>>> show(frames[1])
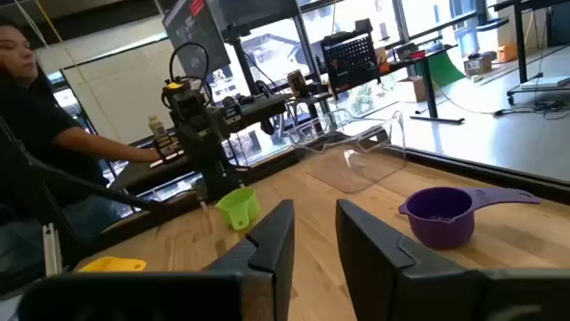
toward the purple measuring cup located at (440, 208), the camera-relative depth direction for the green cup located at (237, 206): closer
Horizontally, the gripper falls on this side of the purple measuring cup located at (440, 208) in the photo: left
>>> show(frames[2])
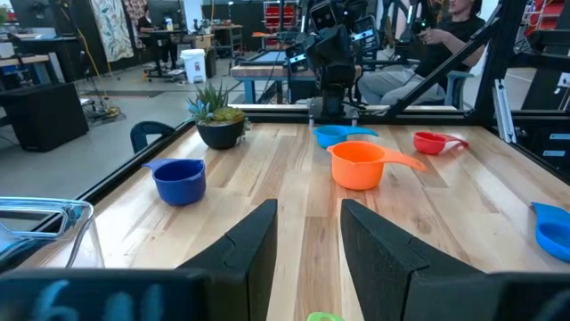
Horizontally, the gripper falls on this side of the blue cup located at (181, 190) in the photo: right
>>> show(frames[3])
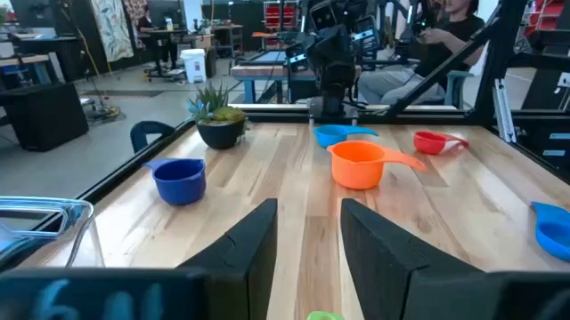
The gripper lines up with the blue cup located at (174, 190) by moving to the left.
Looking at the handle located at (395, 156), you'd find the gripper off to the left in this shot.
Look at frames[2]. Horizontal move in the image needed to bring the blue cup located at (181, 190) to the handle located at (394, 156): right.
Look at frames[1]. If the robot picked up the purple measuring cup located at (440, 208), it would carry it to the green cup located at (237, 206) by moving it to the left in the frame.
